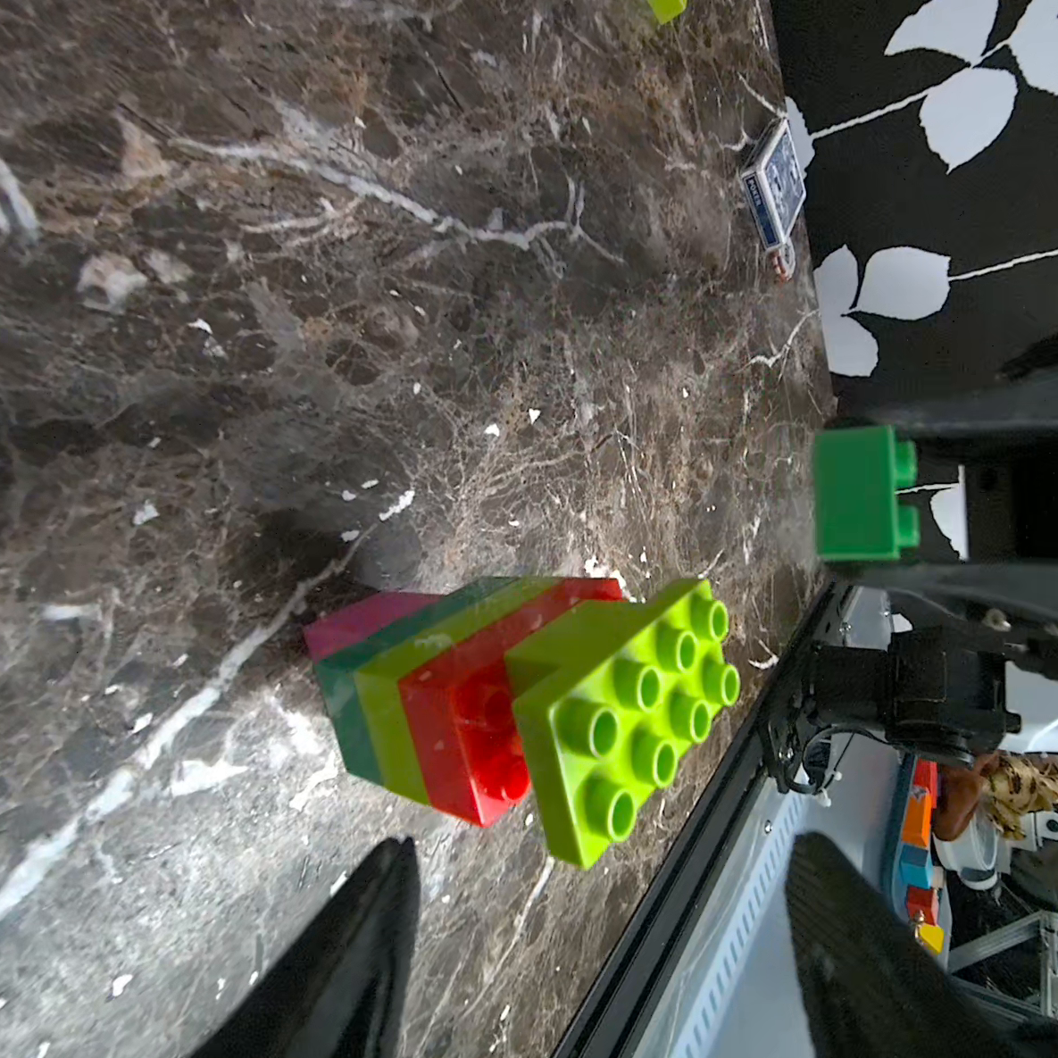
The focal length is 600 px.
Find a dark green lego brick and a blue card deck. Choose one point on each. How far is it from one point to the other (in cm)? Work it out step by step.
Dark green lego brick: at (859, 495), depth ≈ 15.3 cm
Blue card deck: at (771, 187), depth ≈ 49.3 cm
Gap in the image plane ≈ 26.1 cm
Depth gap = 49.3 − 15.3 = 34.0 cm
Distance = √(gap in the image plane² + depth gap²) = √(26.1² + 34.0²) = 42.9 cm
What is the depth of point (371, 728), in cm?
14.7
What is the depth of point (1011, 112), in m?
0.559
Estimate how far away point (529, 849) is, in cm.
27.2
